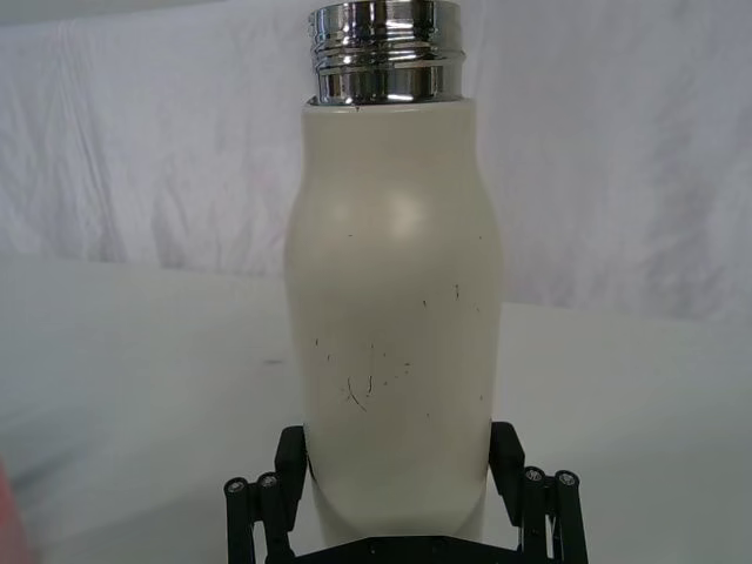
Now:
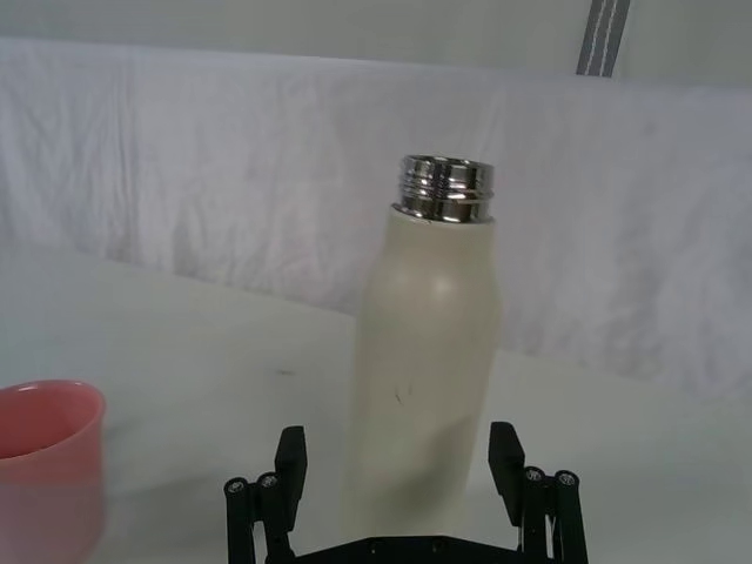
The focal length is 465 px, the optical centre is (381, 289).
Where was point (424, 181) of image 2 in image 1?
[346, 40]
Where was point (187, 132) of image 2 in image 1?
[146, 108]
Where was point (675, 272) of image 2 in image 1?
[726, 187]
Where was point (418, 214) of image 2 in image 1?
[346, 100]
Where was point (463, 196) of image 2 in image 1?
[413, 55]
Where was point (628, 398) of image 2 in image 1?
[683, 346]
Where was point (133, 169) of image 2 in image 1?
[98, 160]
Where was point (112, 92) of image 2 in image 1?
[60, 75]
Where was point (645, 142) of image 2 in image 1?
[677, 30]
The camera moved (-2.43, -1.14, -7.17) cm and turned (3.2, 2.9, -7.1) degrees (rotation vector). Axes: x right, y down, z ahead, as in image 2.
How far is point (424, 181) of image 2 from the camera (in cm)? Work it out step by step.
Same point in image 1: (346, 40)
Lens distortion: small
Without the rotation = (346, 40) rotated by (-3.2, -2.9, 7.1) degrees = (352, 68)
Disparity in y = 68 - 181 = -113 px
Pixels from centre = 68 - 289 = -221 px
Depth = (focal length × move down - pixels from centre × move ahead) / disparity = (465 × (-1.14) - (-221) × (-7.17)) / (-113) = (-530.1 - 1584.57) / (-113) = -2114.67 / (-113) = 18.7 cm
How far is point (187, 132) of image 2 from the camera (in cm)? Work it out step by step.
Same point in image 1: (146, 108)
Lens distortion: small
Without the rotation = (146, 108) rotated by (-3.2, -2.9, 7.1) degrees = (144, 104)
Disparity in x = 144 - 187 = -43 px
Pixels from centre = 144 - 381 = -237 px
Depth = (focal length × move right - pixels from centre × move ahead) / disparity = (465 × (-2.43) - (-237) × (-7.17)) / (-43) = (-1129.95 - 1699.29) / (-43) = -2829.24 / (-43) = 65.8 cm
